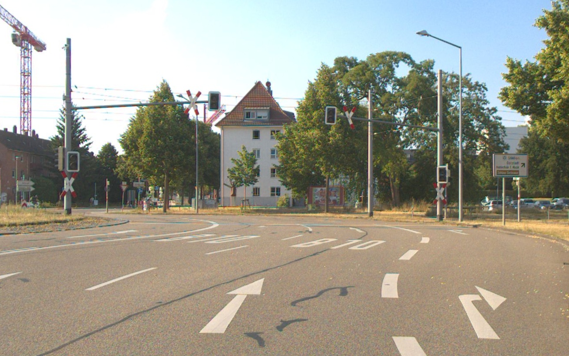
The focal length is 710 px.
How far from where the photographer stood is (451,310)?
9.34 m

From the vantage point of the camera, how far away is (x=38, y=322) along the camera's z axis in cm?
829

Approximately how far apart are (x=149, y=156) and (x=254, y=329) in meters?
60.2

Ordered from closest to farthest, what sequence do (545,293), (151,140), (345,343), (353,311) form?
(345,343) < (353,311) < (545,293) < (151,140)

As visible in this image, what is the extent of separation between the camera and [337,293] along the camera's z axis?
10814 millimetres

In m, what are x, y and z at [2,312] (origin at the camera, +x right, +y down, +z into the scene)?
(-3.48, 1.58, 8.83)

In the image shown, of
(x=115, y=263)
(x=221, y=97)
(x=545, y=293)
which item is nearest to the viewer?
(x=545, y=293)

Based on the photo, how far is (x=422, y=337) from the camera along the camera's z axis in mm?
7644

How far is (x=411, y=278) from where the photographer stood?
41.3 ft

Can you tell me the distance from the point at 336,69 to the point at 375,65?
11.9 feet

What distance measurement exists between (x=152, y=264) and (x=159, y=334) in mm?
7239

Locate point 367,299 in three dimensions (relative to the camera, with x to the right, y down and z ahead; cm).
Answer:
(122, 169, 1029)

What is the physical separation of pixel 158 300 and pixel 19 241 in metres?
11.9

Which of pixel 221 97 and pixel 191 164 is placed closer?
pixel 221 97

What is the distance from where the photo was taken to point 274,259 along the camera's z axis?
16.0 meters

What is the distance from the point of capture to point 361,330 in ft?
26.1

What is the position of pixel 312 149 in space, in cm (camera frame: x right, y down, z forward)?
(222, -211, 5525)

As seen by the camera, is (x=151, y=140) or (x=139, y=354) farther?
(x=151, y=140)

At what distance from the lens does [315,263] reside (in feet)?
50.1

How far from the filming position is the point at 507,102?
29472mm

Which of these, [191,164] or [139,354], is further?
[191,164]

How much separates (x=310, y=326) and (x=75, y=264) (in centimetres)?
785

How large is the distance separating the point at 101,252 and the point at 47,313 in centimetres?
837
